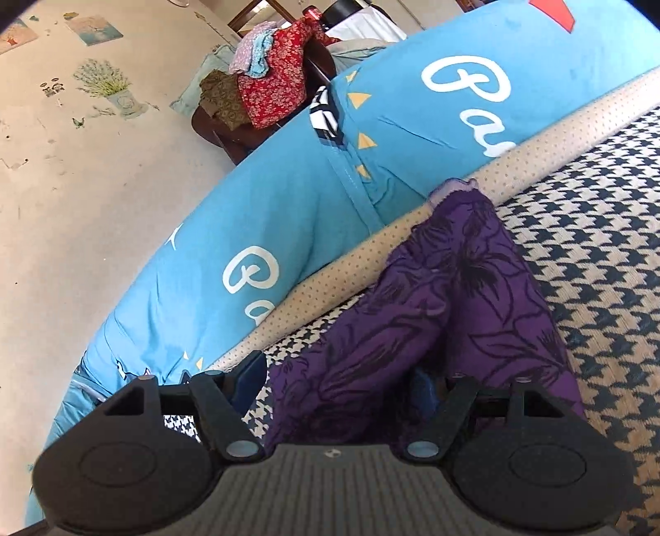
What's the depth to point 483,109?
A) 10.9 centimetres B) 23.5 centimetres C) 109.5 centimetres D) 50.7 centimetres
B)
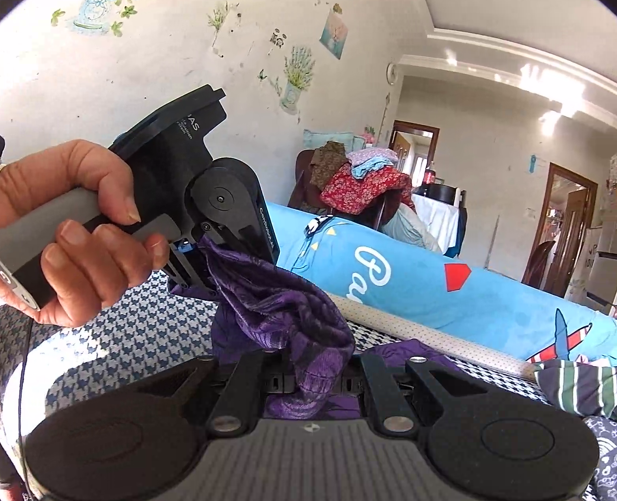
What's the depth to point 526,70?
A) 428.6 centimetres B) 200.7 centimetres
B)
